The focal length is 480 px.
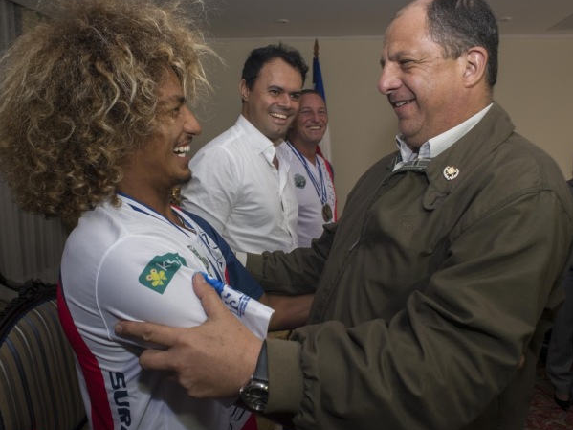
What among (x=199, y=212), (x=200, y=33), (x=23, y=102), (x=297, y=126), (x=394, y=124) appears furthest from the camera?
(x=394, y=124)

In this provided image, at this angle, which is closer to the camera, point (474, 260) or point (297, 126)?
point (474, 260)

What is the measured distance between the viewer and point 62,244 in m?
5.93

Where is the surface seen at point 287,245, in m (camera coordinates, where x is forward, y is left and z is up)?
(2.46, -0.01, -0.16)

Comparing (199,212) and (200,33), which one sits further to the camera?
(199,212)

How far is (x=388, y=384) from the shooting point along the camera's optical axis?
819 mm

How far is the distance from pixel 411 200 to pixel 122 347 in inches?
27.6

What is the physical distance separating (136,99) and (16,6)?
5.04 m

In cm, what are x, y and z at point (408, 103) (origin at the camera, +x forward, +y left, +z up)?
(125, -32, 29)

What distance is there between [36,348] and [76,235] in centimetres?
66

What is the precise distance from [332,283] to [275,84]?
5.66 ft

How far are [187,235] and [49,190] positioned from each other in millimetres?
329

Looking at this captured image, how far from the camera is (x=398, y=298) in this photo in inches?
41.5

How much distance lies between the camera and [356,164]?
639 centimetres

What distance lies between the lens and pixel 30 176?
109cm

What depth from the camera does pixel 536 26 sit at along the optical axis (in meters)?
5.51

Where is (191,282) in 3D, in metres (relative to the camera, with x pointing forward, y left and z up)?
(0.92, 0.18, -0.13)

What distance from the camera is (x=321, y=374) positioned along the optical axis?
0.84 metres

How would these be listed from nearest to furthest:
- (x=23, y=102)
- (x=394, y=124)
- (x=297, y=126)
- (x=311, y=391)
(x=311, y=391) < (x=23, y=102) < (x=297, y=126) < (x=394, y=124)

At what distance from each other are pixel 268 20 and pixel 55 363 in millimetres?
4575

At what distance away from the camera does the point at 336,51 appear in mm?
6176

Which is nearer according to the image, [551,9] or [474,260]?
[474,260]

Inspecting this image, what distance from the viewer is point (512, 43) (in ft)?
19.8
